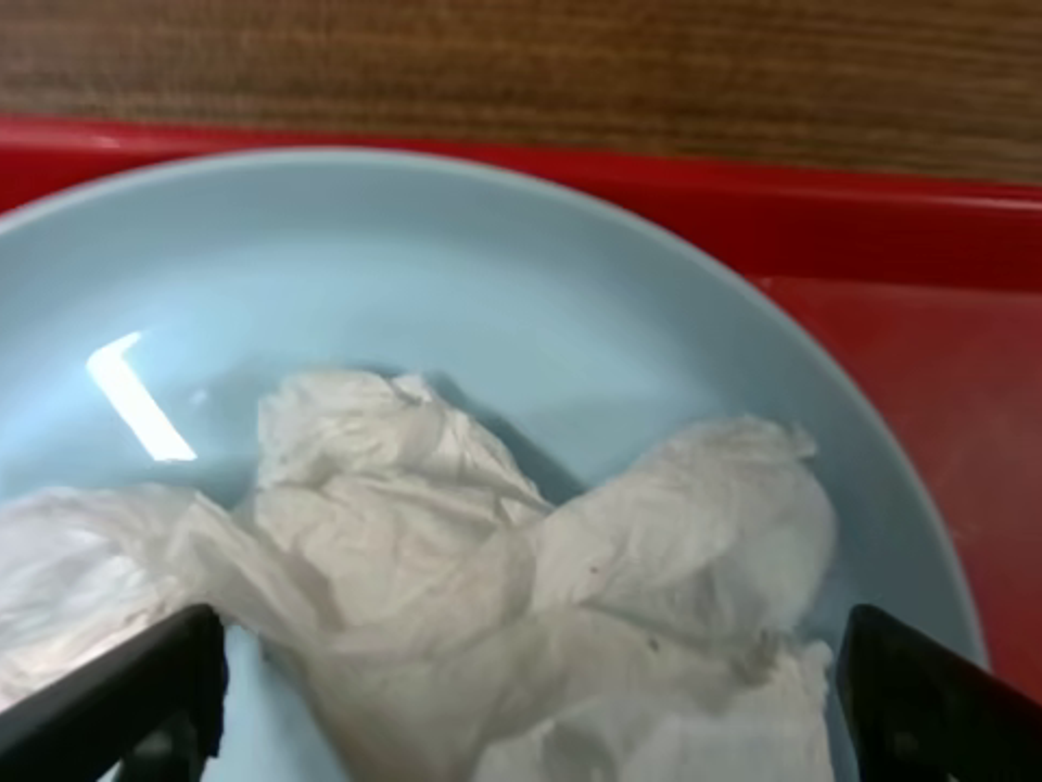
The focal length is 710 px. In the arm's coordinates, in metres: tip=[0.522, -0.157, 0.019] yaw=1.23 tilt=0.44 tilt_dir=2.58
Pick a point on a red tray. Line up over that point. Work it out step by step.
Red tray: at (1017, 307)
Going straight down, the gripper lands at: (529, 640)
Error right in the picture ≈ 0.090 m
Error up in the picture ≈ 0.050 m
Picture right, in the arm's axes = (cos(yaw), sin(yaw)) = (cos(1.23), sin(1.23)) = (0.334, 0.942)
Picture up, in the arm's axes = (-sin(yaw), cos(yaw)) = (-0.942, 0.334)
Move = error right × picture right + error up × picture up = 0.090 × (0.334, 0.942) + 0.050 × (-0.942, 0.334) = (-0.017, 0.101) m
Goal = tip + move = (0.522, -0.157) + (-0.017, 0.101) = (0.505, -0.056) m
Length of the move = √((-0.017)² + 0.101²) = 0.102 m
Lined up before moving (within 0.02 m)? 0.102 ≥ 0.02, so no
